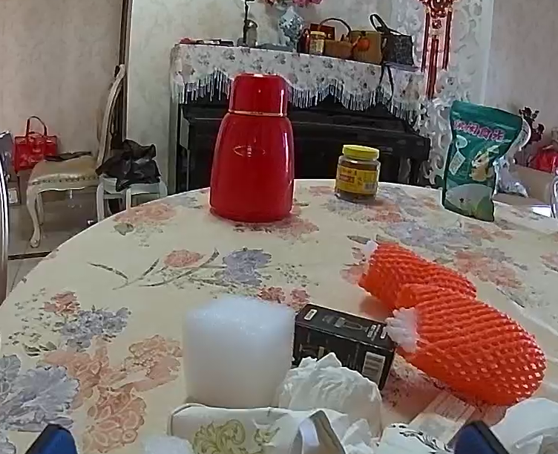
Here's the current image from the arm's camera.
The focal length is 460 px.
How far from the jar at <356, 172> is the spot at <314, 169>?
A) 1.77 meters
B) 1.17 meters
A

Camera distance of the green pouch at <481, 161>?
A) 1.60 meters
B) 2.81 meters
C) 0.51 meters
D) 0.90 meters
D

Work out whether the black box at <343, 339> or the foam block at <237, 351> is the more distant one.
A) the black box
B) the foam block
A

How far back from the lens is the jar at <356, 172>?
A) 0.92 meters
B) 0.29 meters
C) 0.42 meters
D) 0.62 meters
A

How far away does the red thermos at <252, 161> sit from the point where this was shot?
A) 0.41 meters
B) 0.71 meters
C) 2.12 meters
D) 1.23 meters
B

